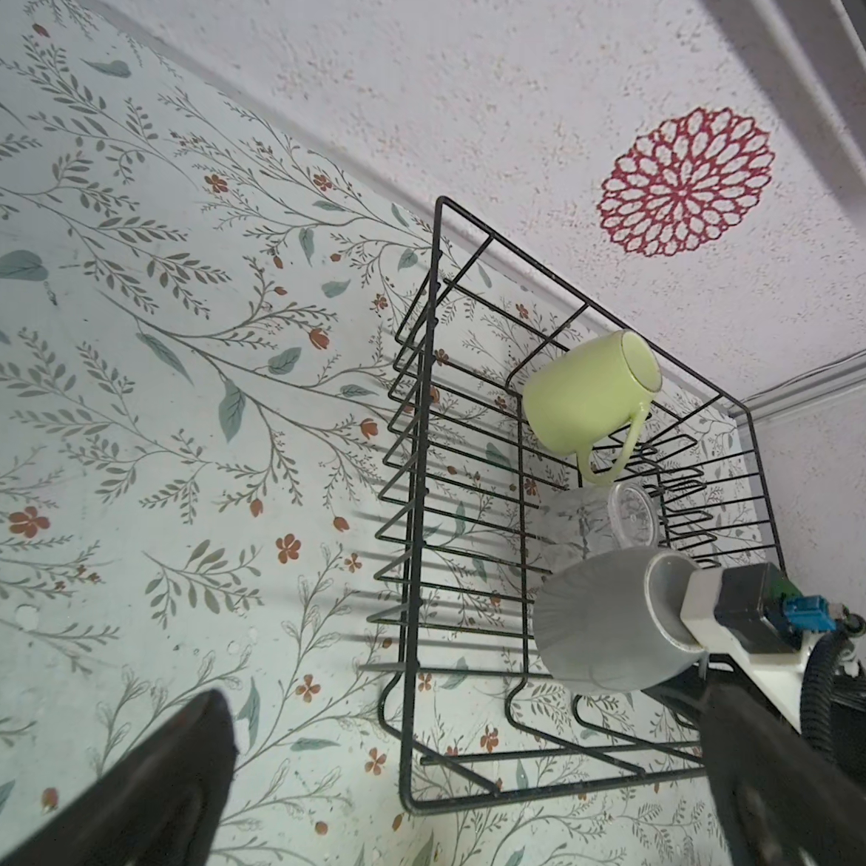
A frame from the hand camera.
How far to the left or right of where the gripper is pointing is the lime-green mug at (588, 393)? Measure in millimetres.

right 87 mm

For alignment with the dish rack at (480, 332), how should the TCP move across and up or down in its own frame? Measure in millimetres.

left 3 mm, then down 46 mm

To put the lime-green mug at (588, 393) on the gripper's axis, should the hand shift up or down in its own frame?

down

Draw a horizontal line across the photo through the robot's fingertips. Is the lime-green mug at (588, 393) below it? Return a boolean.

false

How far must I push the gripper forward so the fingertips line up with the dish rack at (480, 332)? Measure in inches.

16.1 in

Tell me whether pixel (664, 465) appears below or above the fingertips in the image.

above

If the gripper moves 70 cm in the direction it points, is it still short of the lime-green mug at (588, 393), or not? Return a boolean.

false

